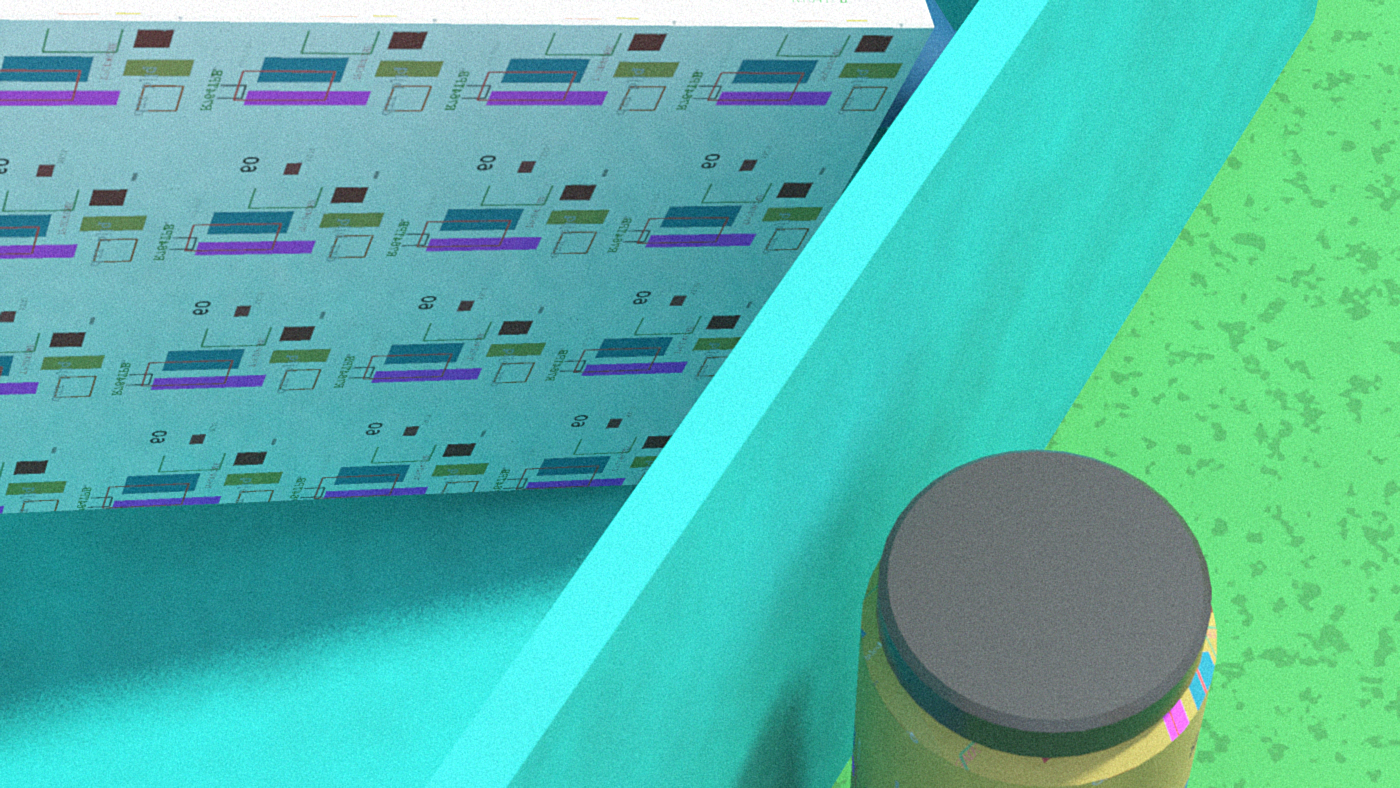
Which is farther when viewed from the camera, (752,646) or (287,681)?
(287,681)

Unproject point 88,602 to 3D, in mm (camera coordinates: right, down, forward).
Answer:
(-163, 56, 929)

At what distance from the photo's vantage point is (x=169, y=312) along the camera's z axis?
82.1 cm

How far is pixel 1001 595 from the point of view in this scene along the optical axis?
0.75 m

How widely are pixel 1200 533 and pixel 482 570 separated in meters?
0.20

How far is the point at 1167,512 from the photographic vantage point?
76.6cm

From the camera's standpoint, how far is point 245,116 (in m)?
0.76

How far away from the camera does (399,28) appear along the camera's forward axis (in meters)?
0.75

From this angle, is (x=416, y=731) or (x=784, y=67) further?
(x=416, y=731)

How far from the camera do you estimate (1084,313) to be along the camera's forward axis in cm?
93.2

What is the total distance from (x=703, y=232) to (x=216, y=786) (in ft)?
0.64

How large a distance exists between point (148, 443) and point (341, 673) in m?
0.09

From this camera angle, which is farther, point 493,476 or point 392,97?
point 493,476

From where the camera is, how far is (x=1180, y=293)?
99.3 cm

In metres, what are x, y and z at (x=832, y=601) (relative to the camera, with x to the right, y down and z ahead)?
(0.031, 0.049, 0.816)

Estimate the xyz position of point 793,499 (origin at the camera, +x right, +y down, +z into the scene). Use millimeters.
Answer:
(20, 23, 747)

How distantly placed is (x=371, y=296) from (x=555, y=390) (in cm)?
7.4

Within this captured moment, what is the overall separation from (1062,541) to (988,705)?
45 mm

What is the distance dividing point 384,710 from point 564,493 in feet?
0.27

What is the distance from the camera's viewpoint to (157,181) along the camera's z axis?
77.6 centimetres

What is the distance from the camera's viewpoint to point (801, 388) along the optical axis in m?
0.72
